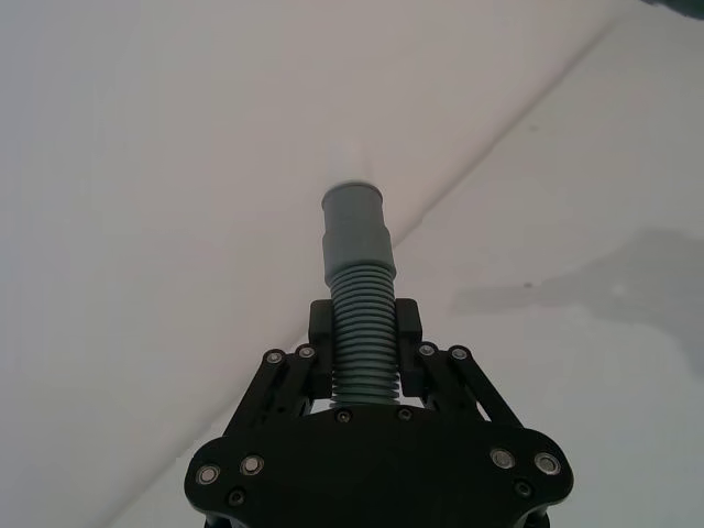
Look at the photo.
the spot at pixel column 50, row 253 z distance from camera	29.7 centimetres
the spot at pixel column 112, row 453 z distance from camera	35.1 centimetres
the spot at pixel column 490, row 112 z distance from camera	56.4 centimetres
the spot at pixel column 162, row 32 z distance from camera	31.5 centimetres
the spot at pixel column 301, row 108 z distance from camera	40.8 centimetres
